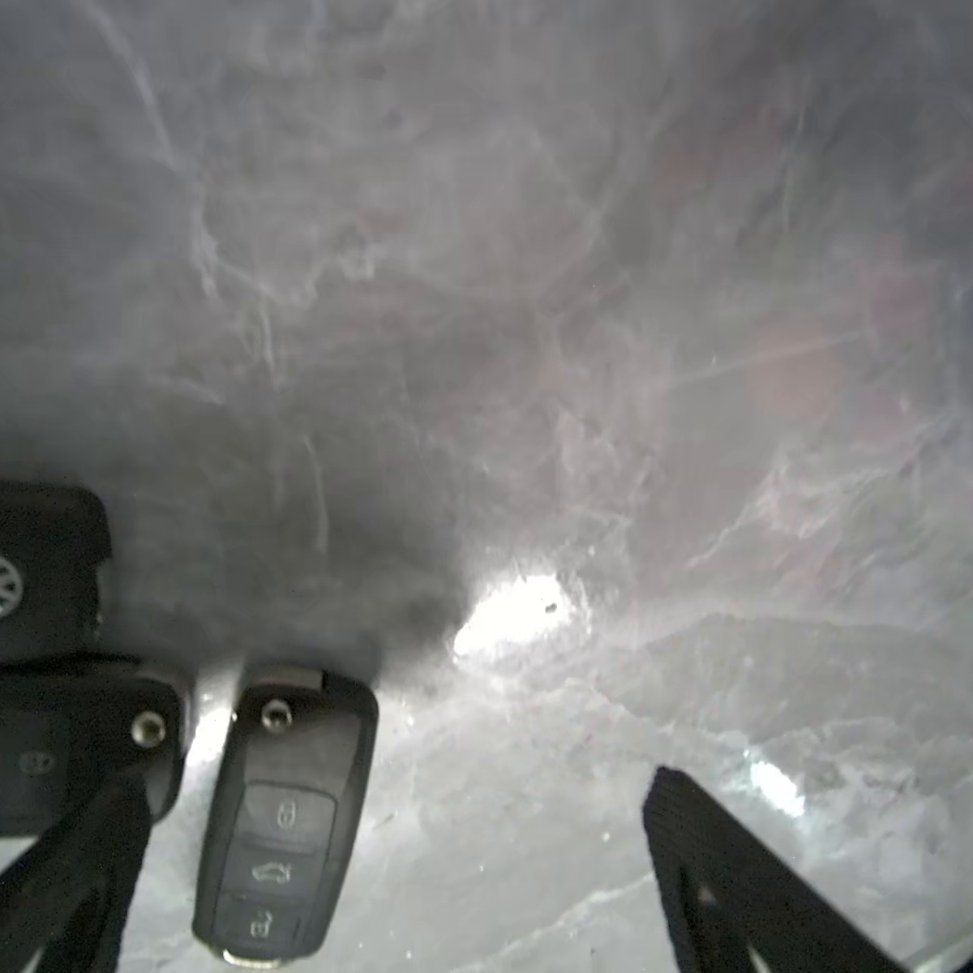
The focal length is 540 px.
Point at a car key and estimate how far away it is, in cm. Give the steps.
Location: (306, 717)
Edge pixels: (212, 803), (354, 835)
Span in the image = sqrt((354 - 212)**2 + (835 - 803)**2) = 146 px
True span ~ 3.2 cm
Distance from the camera = focal length * true span / span in the image = 540 * 3.2 / 146 = 11.8 cm
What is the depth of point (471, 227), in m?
0.130
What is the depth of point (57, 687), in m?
0.111
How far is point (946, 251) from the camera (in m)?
0.160
